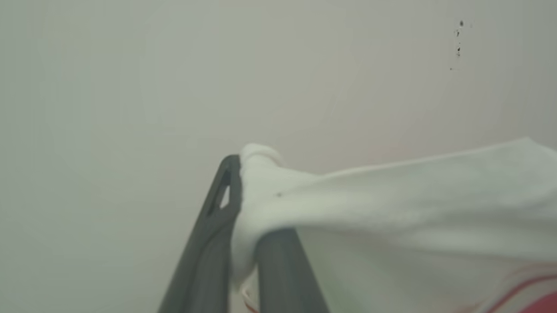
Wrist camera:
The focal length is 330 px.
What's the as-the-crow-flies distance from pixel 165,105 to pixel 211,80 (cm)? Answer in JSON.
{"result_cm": 5.2}

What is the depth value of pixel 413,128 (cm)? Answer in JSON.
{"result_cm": 34.7}

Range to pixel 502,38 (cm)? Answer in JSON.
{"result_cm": 34.4}

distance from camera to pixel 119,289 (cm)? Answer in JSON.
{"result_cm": 34.2}

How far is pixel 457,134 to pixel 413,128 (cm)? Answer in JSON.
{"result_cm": 5.0}

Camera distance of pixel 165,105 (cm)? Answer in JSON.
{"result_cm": 32.0}

